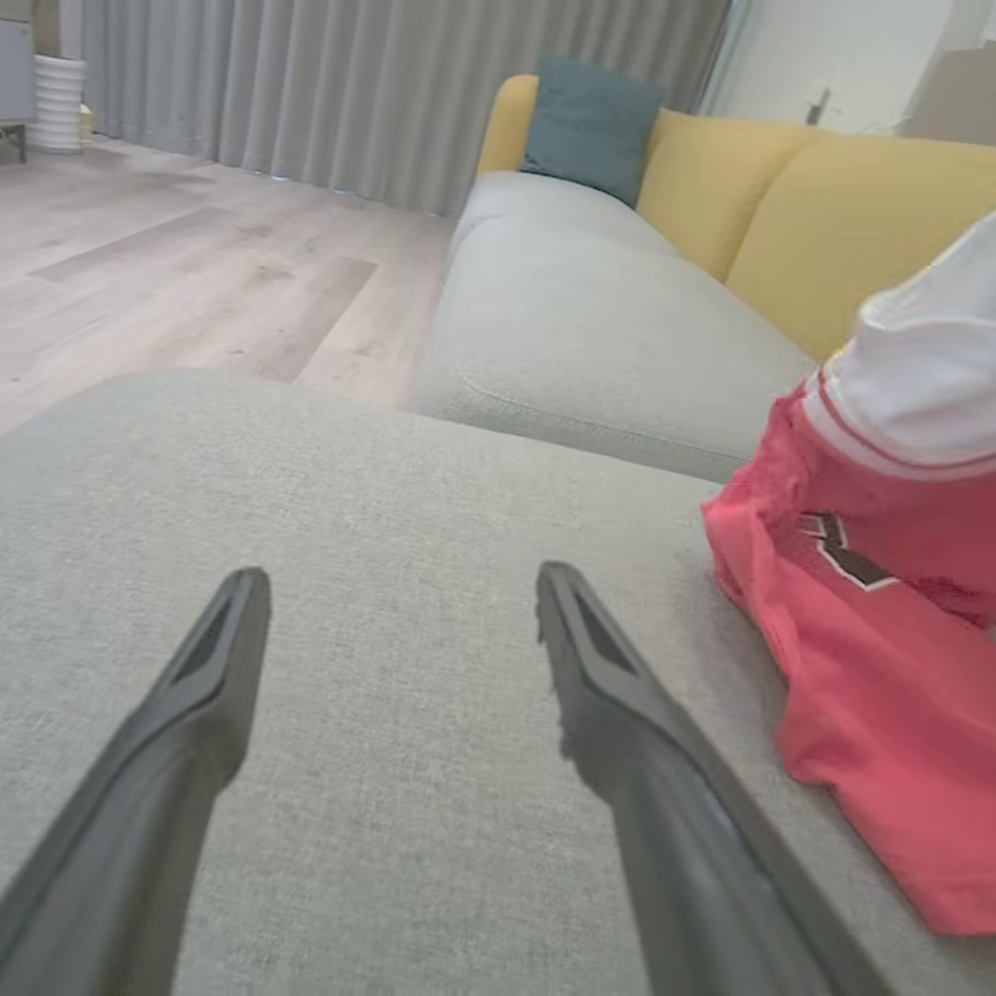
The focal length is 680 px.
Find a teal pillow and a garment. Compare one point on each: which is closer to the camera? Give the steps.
Teal pillow: at (594, 122), depth ~ 240.7 cm
Garment: at (987, 523), depth ~ 27.3 cm
Compare the depths: 27.3 < 240.7
Closer: garment
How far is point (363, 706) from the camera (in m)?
0.246
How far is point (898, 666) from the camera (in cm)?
25.0
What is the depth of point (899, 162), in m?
1.010
